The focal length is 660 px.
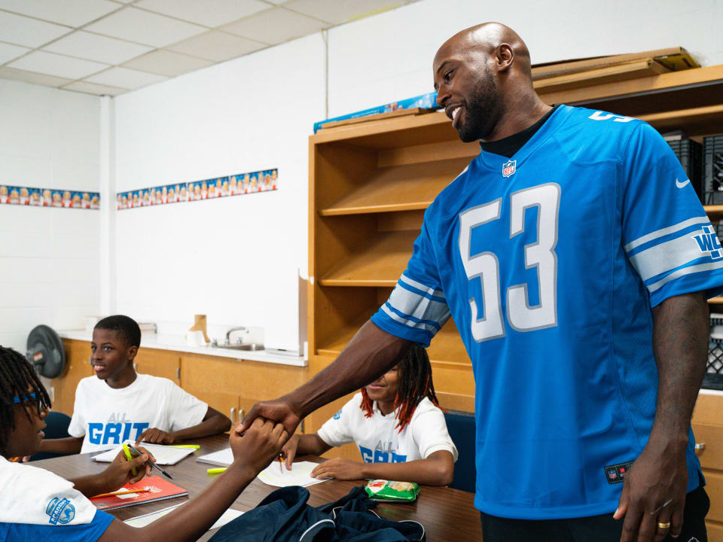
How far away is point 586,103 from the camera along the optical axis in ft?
9.64

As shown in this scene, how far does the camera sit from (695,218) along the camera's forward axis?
93 centimetres

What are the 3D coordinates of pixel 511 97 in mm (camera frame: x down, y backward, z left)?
(-301, -1149, -260)

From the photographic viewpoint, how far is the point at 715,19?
2890 mm

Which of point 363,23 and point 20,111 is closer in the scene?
point 363,23

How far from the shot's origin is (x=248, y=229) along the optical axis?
4948 mm

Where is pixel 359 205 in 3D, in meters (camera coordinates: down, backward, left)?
(-0.36, -3.64, 0.01)

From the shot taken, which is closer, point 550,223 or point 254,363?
point 550,223

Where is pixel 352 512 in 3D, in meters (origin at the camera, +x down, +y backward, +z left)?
(0.52, -1.44, 0.02)

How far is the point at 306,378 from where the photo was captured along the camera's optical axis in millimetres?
3817

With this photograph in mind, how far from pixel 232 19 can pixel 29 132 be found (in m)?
2.53

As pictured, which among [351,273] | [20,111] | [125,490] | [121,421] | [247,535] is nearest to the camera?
[247,535]

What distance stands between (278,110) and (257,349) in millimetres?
1688

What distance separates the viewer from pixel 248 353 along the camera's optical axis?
4.15 m

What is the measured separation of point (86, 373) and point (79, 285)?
1057mm

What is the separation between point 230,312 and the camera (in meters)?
5.06

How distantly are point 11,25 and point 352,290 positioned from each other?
2.83m

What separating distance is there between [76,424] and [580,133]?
2346 millimetres

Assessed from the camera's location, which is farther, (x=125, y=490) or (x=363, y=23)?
(x=363, y=23)

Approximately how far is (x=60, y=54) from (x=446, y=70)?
4.56m

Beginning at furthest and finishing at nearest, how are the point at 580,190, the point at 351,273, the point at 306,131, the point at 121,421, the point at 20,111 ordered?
the point at 20,111 > the point at 306,131 > the point at 351,273 > the point at 121,421 > the point at 580,190

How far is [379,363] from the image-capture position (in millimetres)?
1355

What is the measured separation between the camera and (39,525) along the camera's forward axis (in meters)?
1.20
